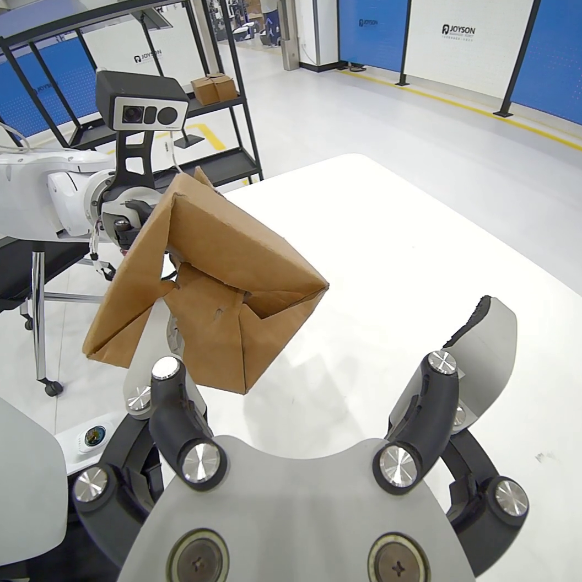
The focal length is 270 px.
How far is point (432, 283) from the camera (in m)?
0.402
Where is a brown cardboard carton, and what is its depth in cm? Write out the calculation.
Pixel: (231, 300)
Edges: (125, 256), (277, 354)
Size in pixels = √((277 - 125)² + (354 - 256)²) = 181 px
Actual size ≈ 9.0 cm
Depth = focal length × actual size / size in pixels = 270 × 9.0 / 181 = 13.4 cm
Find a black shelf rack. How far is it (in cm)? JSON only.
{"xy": [234, 164], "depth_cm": 137.7}
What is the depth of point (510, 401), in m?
0.286
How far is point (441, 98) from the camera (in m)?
2.688
